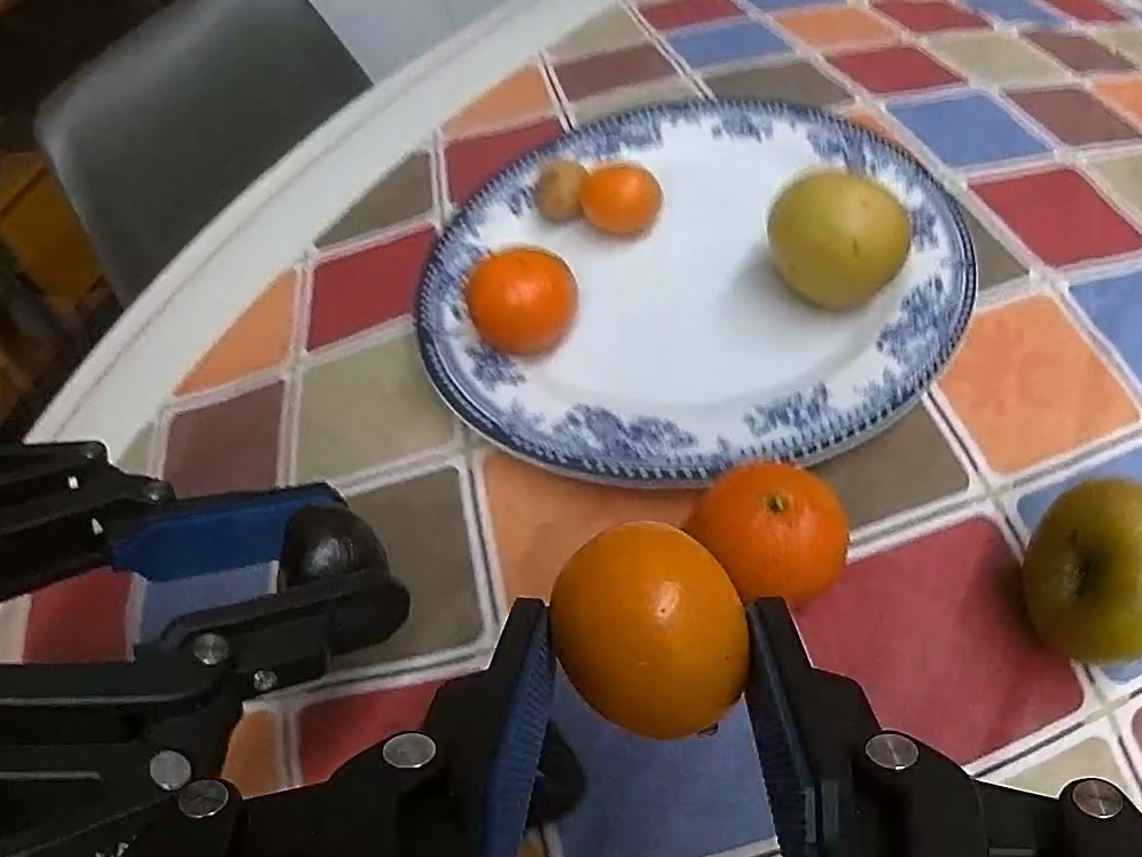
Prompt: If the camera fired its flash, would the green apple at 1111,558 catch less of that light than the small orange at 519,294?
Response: No.

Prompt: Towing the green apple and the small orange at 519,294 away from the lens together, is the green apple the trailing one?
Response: Yes.

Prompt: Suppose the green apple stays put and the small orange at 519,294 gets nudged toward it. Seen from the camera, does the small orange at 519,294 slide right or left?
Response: Right.

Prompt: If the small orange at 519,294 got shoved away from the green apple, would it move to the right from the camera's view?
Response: No.

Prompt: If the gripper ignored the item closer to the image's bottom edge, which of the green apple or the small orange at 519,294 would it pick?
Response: The small orange.

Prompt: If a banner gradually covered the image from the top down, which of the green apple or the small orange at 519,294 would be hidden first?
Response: The small orange.

